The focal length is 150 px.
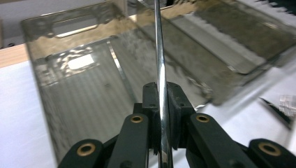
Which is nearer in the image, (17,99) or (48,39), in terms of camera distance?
(17,99)

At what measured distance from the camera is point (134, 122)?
0.07m

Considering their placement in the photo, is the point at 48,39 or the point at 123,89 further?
the point at 48,39

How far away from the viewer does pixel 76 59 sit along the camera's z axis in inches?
11.40

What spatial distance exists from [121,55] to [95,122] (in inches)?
5.66

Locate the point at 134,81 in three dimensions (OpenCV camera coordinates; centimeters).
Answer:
(-2.3, -0.6, 26.2)

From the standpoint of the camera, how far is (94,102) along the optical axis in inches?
9.13

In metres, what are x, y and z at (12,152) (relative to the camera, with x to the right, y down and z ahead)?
(-0.166, 0.083, 0.184)

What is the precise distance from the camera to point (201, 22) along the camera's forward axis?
0.38m

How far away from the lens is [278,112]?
230 millimetres

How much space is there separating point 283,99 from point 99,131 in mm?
302

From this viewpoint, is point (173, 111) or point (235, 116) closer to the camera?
point (173, 111)

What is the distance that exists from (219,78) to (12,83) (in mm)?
326

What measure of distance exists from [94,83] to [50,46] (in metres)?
0.13

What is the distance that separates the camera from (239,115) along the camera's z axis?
0.757 ft

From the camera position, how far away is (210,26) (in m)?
0.36

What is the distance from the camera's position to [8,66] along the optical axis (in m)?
0.27

